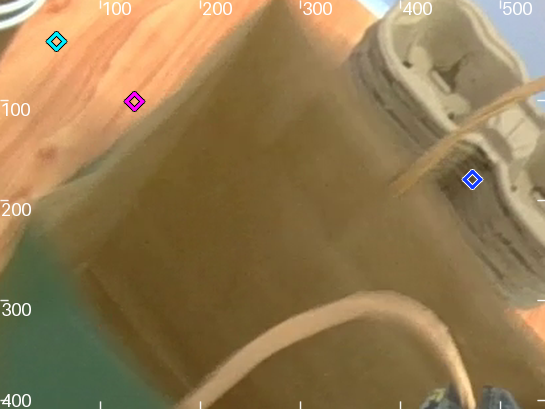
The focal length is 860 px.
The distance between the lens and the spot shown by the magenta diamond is 55.9 centimeters.
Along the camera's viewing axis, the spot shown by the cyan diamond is 55.5 centimeters out.
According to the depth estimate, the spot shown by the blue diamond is 54.5 centimeters from the camera.
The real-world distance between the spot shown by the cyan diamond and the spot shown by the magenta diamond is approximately 5.3 centimeters.
